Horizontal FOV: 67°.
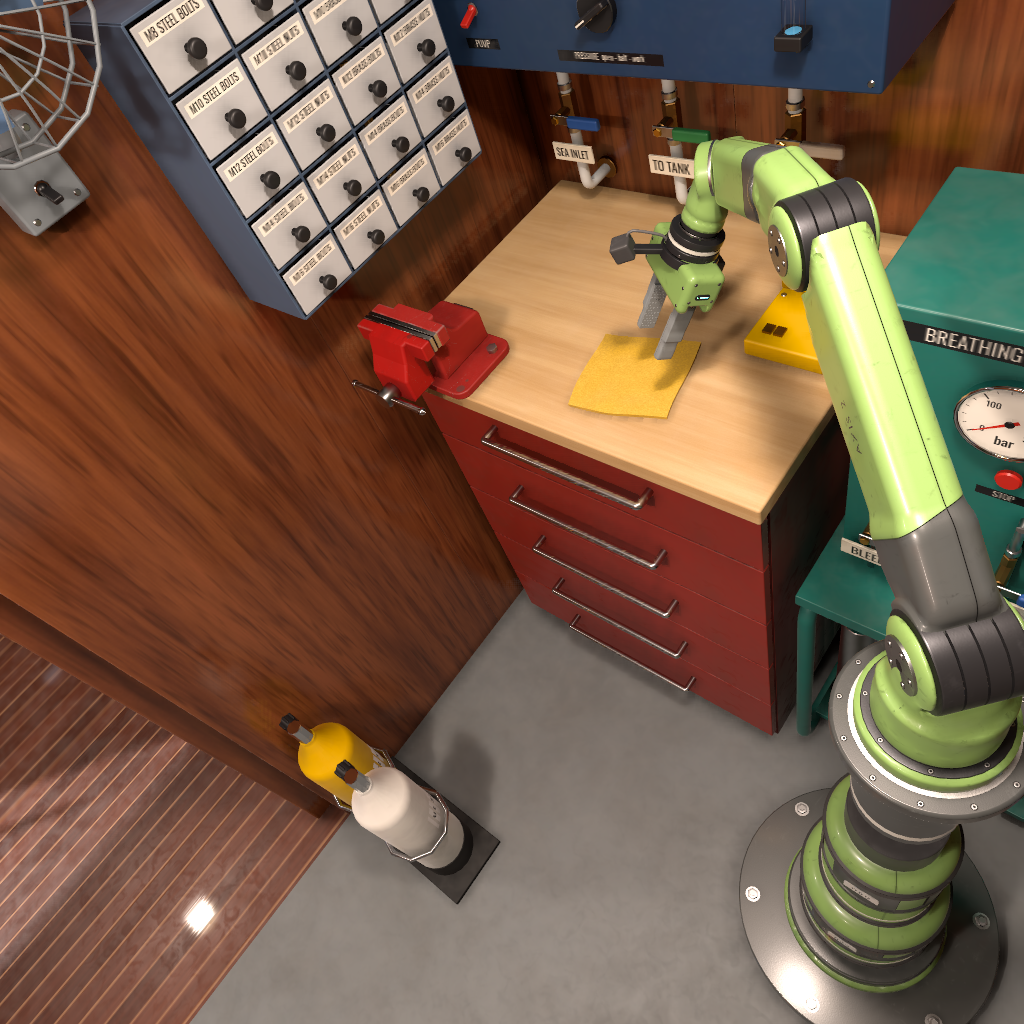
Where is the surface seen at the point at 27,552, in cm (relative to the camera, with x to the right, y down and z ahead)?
(-63.0, 5.3, 101.0)

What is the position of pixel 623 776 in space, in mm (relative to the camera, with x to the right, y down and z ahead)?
(240, 569, 1671)

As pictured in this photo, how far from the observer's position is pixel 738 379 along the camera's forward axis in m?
1.062

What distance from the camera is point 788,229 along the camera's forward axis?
0.576m

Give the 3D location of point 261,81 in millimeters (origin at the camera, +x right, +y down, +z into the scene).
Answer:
(-284, -489, 882)

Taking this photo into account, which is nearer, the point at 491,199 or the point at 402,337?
the point at 402,337

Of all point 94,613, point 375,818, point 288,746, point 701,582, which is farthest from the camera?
point 288,746

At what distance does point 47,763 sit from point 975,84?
8.173ft

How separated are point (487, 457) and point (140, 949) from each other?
138.4 centimetres

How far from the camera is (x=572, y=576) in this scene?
1.612 meters

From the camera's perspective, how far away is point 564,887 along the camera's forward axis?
157.5 centimetres

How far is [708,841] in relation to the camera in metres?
1.550

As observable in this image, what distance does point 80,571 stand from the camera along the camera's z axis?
3.526 feet

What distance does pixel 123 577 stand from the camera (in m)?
1.129

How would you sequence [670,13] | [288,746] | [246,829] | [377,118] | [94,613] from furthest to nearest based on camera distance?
[246,829], [288,746], [94,613], [377,118], [670,13]

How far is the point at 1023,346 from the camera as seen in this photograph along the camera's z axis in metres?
0.746

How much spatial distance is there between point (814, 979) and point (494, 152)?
1544 mm

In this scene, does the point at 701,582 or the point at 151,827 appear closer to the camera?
the point at 701,582

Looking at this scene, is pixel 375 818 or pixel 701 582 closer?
pixel 701 582

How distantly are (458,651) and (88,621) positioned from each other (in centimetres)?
93.3

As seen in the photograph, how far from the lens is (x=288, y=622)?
1.417 m

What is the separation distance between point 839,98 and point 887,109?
0.213ft

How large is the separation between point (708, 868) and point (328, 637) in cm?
87.0
